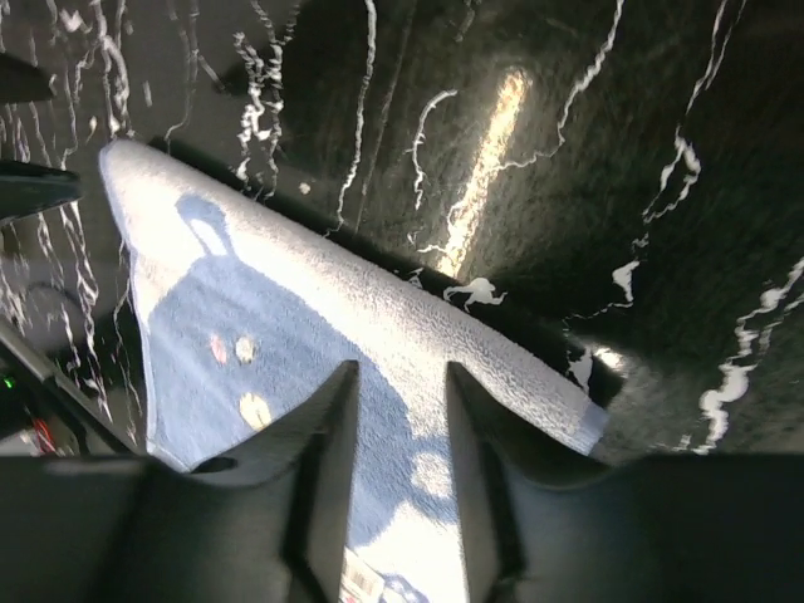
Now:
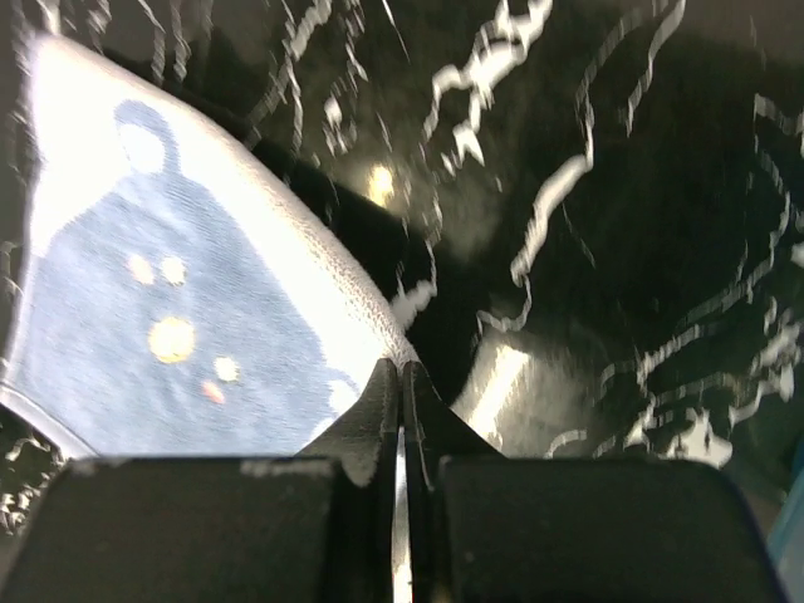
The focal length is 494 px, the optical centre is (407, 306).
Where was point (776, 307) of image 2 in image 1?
out of view
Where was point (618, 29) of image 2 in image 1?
out of view
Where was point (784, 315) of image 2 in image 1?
out of view
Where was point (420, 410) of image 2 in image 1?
on the gripper
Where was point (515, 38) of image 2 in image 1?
out of view
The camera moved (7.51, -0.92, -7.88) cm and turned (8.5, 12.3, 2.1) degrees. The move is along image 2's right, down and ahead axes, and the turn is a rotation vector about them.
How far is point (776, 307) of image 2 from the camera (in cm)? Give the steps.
Match in image 1: out of view, so can't triangulate
Depth by eye: about 16.0 cm
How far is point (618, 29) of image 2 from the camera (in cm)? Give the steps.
Match in image 1: out of view, so can't triangulate
Depth by eye: about 15.7 cm
